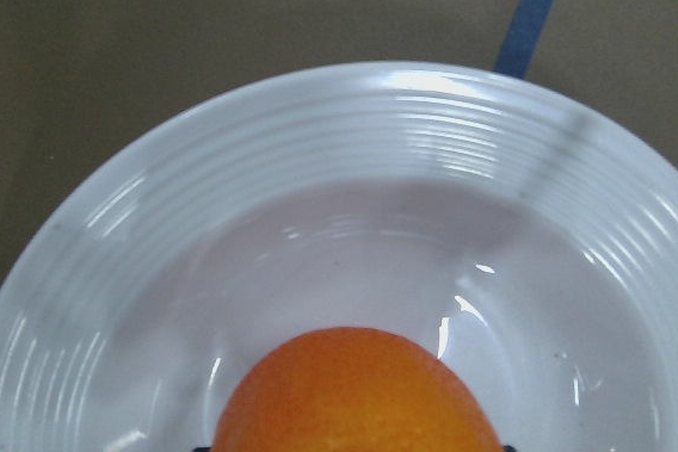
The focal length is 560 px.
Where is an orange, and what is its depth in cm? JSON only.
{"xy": [344, 389], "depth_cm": 11.9}
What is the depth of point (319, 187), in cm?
13.8
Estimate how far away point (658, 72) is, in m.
0.168
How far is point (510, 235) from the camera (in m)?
0.149
